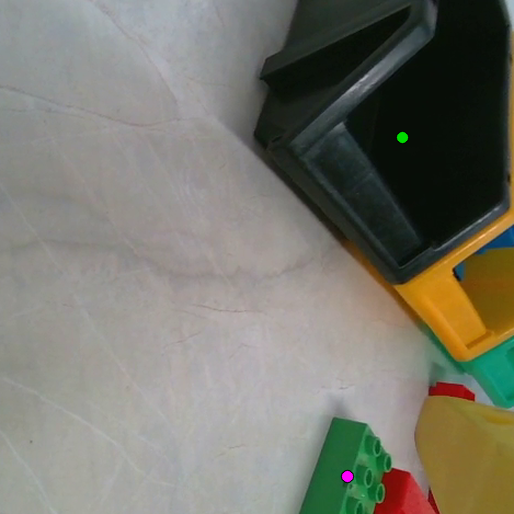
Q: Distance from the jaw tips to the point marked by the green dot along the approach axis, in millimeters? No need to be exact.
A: Still 208mm.
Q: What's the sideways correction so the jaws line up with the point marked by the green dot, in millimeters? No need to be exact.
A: Probably 129mm to the right.
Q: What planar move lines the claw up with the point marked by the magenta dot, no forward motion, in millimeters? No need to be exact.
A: I'd say 71mm to the right and 112mm down.
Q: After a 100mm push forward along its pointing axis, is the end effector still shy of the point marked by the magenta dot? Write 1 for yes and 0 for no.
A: 0
